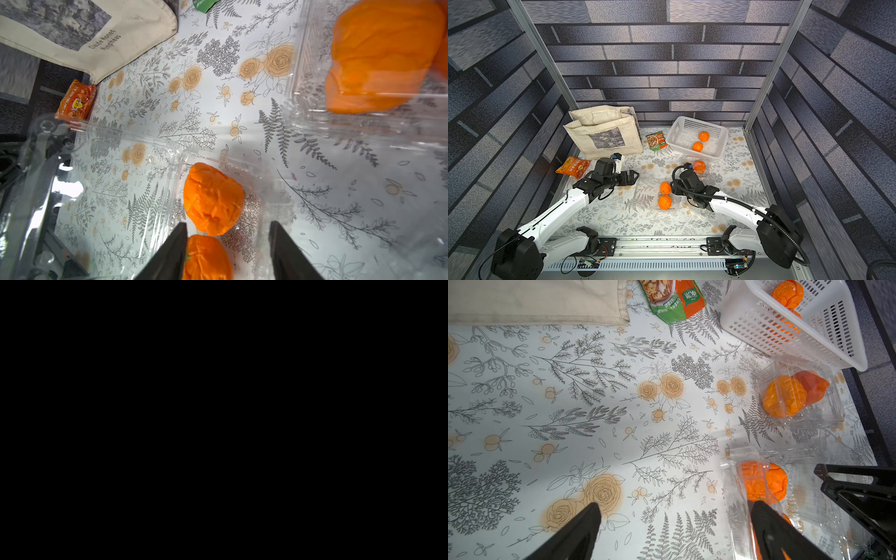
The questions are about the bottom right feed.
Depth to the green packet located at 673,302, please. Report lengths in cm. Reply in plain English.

The depth is 28.6 centimetres.

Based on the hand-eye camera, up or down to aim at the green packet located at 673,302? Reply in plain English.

Up, toward the green packet located at 673,302.

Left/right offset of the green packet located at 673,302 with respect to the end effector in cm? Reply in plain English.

About 0.2 centimetres left, I think.

